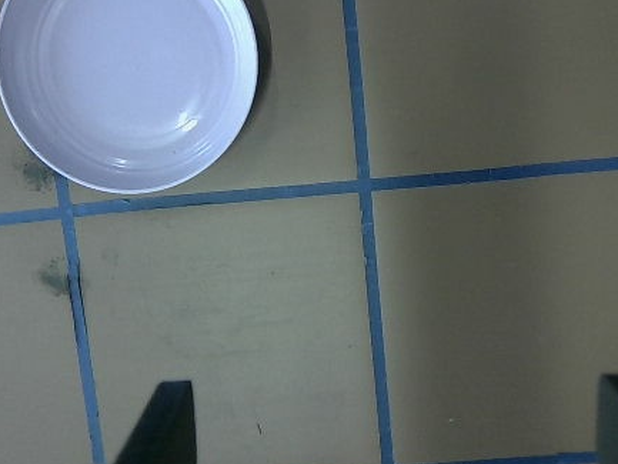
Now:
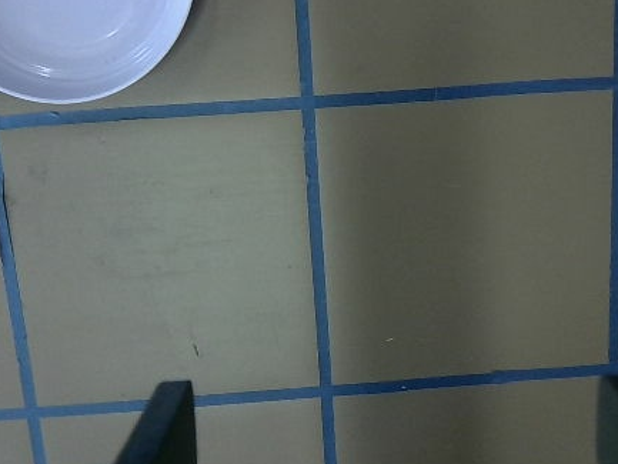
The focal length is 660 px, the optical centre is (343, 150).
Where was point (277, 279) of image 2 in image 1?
[338, 358]
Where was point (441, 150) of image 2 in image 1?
[498, 230]
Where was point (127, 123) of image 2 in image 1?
[193, 209]
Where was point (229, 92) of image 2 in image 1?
[289, 177]
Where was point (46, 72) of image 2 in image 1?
[118, 163]
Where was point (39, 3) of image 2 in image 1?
[113, 99]
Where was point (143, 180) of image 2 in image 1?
[208, 263]
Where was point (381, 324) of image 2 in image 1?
[442, 405]
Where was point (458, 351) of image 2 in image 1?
[522, 433]
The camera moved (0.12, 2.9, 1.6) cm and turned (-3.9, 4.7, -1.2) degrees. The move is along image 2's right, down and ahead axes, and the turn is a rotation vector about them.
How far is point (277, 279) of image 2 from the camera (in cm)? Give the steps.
Match in image 1: (338, 358)
Lens distortion: small
Corrected for the turn = (338, 358) rotated by (3.9, -4.7, 1.2) degrees = (280, 310)
Shift in y = 310 - 279 = 31 px
Pixels from centre = 310 - 150 = 160 px
Depth = (focal length * move down - pixels from centre * move ahead) / shift = (660 * 2.9 - 160 * 1.6) / 31 = (1914 - 256) / 31 = 1658 / 31 = 53.5 cm
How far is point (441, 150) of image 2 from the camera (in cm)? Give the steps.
Match in image 1: (498, 230)
Lens distortion: small
Corrected for the turn = (498, 230) rotated by (3.9, -4.7, 1.2) degrees = (440, 186)
Shift in y = 186 - 150 = 36 px
Pixels from centre = 186 - 150 = 36 px
Depth = (focal length * move down - pixels from centre * move ahead) / shift = (660 * 2.9 - 36 * 1.6) / 36 = (1914 - 57.6) / 36 = 1856.4 / 36 = 51.6 cm
